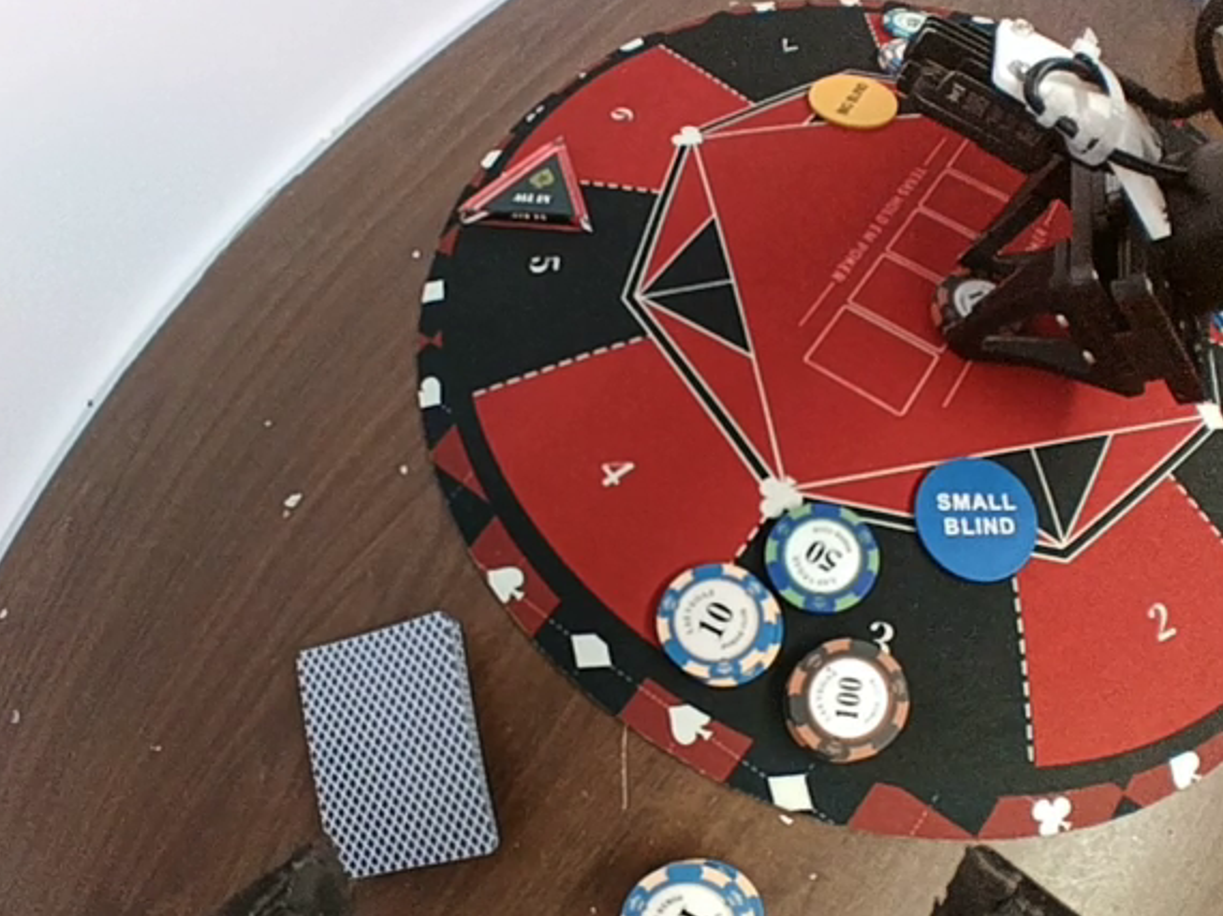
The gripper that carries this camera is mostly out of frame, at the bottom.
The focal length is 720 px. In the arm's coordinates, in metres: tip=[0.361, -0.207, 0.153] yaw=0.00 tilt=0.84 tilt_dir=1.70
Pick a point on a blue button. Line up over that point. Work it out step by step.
Blue button: at (973, 509)
Where the gripper would land: (700, 857)
Offset right in the picture ≈ 0.102 m
Offset up in the picture ≈ 0.116 m
Picture right, in the arm's axes = (cos(yaw), sin(yaw)) = (cos(0.00), sin(0.00)) = (1.000, 0.000)
Picture up, in the arm's axes = (-sin(yaw), cos(yaw)) = (0.000, 1.000)
Move = offset right · picture right + offset up · picture up = 0.102 · (1.000, 0.000) + 0.116 · (0.000, 1.000) = (0.102, 0.116) m
Target = tip + move = (0.361, -0.207) + (0.102, 0.116) = (0.463, -0.091) m
Distance to move = √(0.102² + 0.116²) = 0.154 m
Lined up already (within 0.02 m)? 0.154 ≥ 0.02, so no
